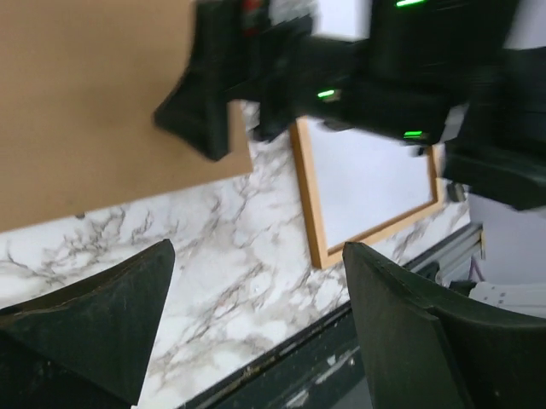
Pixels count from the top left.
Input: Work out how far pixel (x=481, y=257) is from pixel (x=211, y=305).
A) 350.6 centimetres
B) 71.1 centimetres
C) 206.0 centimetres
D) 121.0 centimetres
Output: B
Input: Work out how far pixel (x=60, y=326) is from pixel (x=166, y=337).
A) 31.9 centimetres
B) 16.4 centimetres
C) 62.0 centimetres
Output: A
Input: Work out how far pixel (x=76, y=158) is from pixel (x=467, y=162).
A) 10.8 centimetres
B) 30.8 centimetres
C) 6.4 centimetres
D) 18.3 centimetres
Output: B
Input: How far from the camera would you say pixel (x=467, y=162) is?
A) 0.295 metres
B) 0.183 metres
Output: B
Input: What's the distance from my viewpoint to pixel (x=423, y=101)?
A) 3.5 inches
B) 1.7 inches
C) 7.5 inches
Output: C
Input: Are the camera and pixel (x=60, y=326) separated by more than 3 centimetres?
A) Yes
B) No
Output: A
